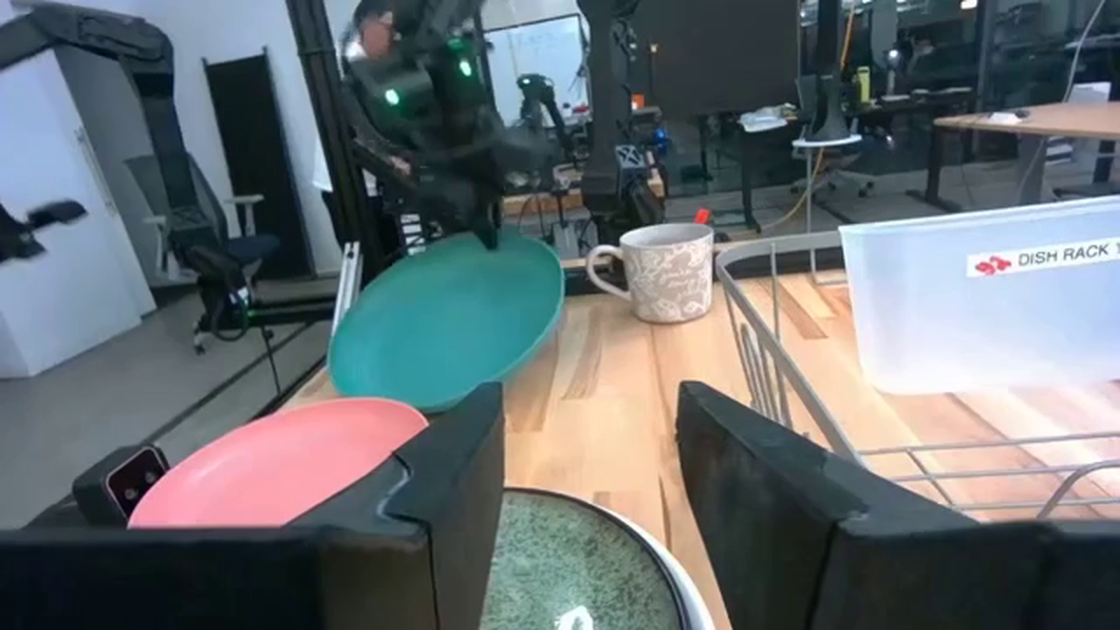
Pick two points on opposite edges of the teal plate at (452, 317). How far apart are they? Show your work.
Real size ≈ 25.4 cm
Opposite edges: (333, 379), (560, 266)
Size in pixels = √((560 − 333)² + (379 − 266)²) = 254 px
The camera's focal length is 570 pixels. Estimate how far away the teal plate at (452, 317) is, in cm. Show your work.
Depth = focal length × real size / size in pixels = 570 × 25.4 / 254 = 57.0 cm
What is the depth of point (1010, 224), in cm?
29.7
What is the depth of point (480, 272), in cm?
63.8
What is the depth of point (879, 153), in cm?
399.5
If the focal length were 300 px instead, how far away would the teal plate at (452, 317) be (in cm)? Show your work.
Depth = focal length × real size / size in pixels = 300 × 25.4 / 254 = 30.0 cm
